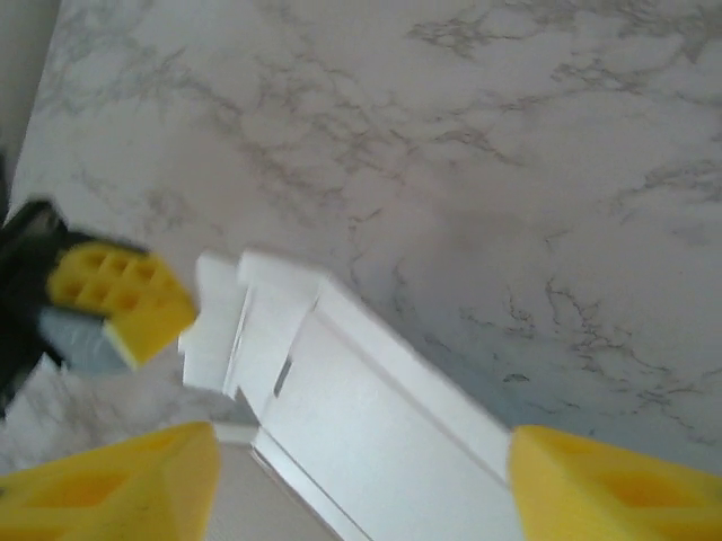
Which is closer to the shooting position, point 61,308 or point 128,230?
point 61,308

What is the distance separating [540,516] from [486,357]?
206mm

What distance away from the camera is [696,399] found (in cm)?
22.6

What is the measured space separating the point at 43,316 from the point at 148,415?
0.843ft

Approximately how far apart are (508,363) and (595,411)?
0.05m

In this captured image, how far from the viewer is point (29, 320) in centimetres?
19.9

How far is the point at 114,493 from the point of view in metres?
0.06

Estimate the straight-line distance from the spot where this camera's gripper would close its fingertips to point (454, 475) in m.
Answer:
0.11

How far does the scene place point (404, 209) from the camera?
12.51 inches

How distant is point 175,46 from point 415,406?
47.0 cm

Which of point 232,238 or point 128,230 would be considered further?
point 128,230

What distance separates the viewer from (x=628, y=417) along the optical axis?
238mm

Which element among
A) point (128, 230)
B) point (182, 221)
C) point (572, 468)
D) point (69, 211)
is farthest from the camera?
point (69, 211)

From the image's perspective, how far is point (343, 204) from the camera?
0.34 metres

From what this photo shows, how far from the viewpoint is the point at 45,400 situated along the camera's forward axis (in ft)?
1.62

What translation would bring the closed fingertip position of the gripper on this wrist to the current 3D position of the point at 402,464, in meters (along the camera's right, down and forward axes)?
(0.018, 0.051, 0.109)

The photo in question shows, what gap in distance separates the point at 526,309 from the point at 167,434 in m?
0.23

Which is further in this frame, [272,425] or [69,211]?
[69,211]

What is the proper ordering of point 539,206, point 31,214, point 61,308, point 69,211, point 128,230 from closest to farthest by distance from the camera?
point 61,308
point 31,214
point 539,206
point 128,230
point 69,211

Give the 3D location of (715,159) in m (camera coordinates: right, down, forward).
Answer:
(0.190, -0.061, 0.235)

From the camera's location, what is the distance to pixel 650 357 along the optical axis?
0.24 meters

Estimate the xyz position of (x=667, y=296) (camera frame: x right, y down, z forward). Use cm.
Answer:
(16.5, 1.2, 23.7)

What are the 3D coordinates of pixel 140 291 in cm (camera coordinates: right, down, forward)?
(-10.5, 0.8, 21.1)

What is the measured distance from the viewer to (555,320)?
262mm

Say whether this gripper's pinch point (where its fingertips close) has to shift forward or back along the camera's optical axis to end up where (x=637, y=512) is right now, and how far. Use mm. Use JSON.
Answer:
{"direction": "back", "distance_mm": 34}

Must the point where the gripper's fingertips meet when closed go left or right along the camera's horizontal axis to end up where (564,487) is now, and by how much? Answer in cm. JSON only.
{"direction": "right", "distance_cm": 3.1}

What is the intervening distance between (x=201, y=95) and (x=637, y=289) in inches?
16.23
